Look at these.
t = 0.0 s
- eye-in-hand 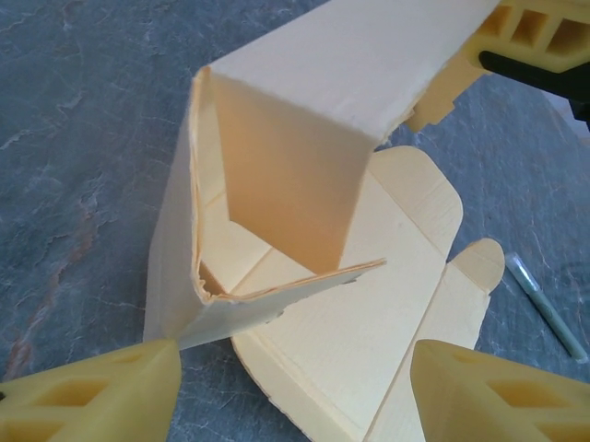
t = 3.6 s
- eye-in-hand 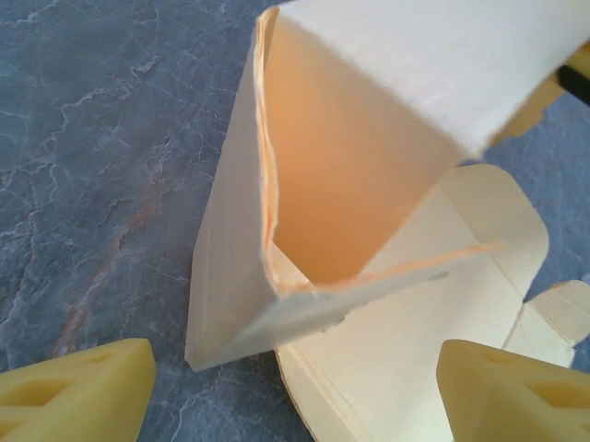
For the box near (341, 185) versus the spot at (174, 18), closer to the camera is the box near (341, 185).
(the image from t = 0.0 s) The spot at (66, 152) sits 16 cm from the camera.
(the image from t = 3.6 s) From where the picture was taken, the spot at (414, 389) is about 17 cm away.
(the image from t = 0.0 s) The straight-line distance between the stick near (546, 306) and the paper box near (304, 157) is 34 cm.
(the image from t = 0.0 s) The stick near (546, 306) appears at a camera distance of 32 cm.
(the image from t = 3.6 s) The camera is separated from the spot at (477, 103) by 6 cm.
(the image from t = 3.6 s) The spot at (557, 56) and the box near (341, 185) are 5 cm apart.
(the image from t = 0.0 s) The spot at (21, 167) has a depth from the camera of 14 cm.
